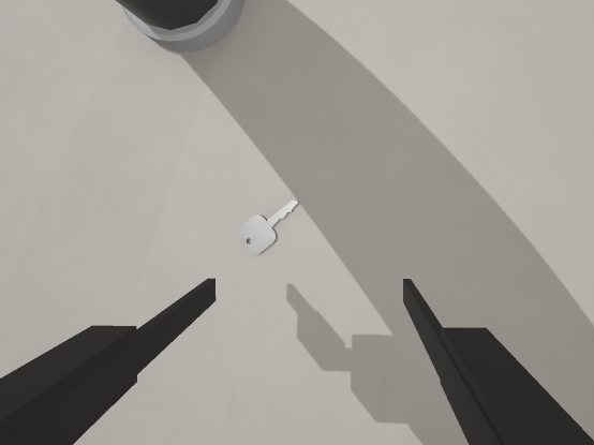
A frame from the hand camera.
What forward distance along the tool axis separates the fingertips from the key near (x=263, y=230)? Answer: 74 mm
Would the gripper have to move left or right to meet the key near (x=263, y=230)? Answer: left
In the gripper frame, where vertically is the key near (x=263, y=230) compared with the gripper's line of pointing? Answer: 17 mm up
